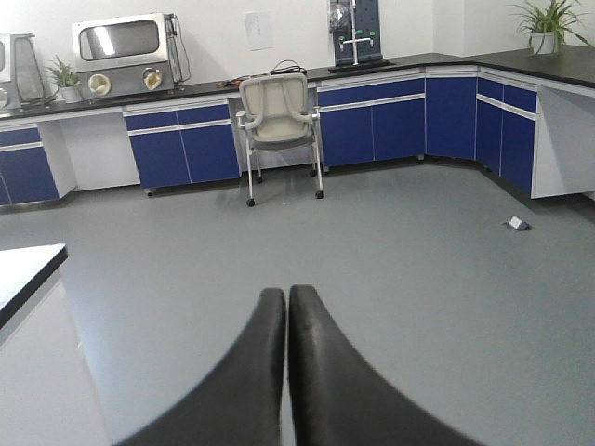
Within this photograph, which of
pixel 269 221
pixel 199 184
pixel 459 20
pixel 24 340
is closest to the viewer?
pixel 24 340

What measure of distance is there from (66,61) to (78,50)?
0.519 meters

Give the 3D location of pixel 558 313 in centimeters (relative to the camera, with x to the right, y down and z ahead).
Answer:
(99.4, 40.5, 169.6)

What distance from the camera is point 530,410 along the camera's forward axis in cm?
132.5

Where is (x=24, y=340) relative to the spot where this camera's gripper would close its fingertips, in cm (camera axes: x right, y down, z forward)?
(-44.9, 20.6, 67.6)

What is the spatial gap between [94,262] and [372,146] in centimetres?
207.9

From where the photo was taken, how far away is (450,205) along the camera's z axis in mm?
2711

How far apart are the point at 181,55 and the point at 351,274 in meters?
2.561

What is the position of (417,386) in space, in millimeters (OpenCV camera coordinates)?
(416, 580, 1467)

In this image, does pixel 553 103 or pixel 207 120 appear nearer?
pixel 553 103

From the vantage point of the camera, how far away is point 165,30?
3.415 m

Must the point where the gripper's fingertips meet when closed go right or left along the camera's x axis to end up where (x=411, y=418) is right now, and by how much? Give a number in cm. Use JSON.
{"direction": "right", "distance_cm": 1.7}

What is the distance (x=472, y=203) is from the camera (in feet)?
8.901

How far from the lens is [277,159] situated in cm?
378.4

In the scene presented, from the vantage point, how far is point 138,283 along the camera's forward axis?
2322mm

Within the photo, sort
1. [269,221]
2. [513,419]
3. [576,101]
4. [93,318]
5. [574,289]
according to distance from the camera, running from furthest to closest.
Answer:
[269,221] > [576,101] > [93,318] > [574,289] > [513,419]

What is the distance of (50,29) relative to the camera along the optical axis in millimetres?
3682

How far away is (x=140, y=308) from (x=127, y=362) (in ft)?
1.254

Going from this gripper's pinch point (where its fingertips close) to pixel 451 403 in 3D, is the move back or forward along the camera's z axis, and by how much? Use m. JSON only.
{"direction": "forward", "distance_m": 1.264}

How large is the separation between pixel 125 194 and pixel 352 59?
2.176 meters

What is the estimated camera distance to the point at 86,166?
3830mm

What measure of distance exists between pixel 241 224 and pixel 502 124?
1669 millimetres

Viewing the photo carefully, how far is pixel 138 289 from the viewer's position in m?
2.268

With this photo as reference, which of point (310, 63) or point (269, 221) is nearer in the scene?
point (269, 221)

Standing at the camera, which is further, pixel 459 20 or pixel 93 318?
pixel 459 20

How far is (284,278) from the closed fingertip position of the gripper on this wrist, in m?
2.087

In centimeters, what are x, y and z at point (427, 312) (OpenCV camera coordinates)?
(55.0, 42.9, 180.6)
